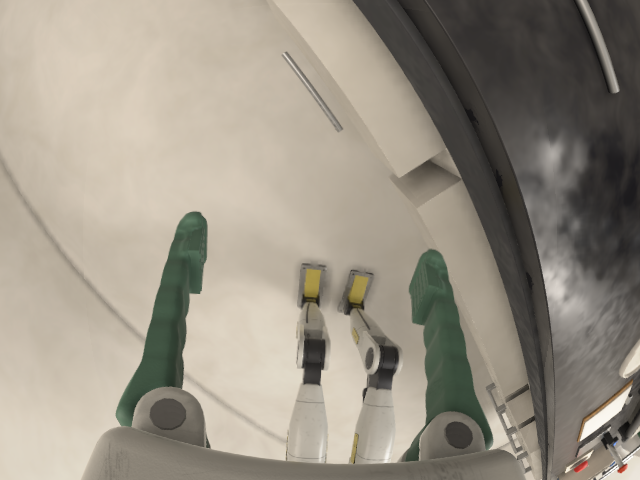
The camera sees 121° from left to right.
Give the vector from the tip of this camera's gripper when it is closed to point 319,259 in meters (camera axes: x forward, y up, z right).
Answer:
(1.068, -0.072, 0.002)

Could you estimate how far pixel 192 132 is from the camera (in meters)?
1.01

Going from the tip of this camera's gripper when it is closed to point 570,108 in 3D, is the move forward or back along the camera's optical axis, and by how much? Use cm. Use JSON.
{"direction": "forward", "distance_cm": 3.1}

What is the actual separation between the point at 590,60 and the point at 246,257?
1236mm

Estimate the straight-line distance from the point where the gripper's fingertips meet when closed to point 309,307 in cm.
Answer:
95.8

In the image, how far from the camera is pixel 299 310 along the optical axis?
135.8 centimetres

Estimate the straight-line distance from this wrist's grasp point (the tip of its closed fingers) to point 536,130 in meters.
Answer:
0.24

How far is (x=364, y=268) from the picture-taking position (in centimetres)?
126.5

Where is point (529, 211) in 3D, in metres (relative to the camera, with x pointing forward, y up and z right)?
(0.255, 0.029, 0.213)

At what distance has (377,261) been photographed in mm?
1252

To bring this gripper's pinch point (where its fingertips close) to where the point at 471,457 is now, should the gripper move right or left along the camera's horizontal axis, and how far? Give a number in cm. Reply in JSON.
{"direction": "right", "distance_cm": 3.9}

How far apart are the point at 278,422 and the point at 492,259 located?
1752 millimetres

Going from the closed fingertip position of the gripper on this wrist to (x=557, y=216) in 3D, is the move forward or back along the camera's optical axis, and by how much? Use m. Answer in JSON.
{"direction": "forward", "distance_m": 0.080}

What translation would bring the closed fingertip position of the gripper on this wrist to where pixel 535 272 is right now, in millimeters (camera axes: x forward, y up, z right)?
(129, -32, 270)

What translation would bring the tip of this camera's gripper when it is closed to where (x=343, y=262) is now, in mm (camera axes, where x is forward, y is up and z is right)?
(1075, -85, 102)

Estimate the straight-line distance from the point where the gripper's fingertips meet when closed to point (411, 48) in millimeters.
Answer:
233

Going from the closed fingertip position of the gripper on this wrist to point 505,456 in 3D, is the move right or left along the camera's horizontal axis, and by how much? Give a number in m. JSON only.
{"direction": "right", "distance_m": 0.048}

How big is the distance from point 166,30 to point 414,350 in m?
1.87

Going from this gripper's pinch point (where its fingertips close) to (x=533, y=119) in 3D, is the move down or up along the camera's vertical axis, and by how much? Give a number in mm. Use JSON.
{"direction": "up", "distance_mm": 120}

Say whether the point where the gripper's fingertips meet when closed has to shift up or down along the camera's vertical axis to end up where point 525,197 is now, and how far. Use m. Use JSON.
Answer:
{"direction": "up", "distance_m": 0.050}
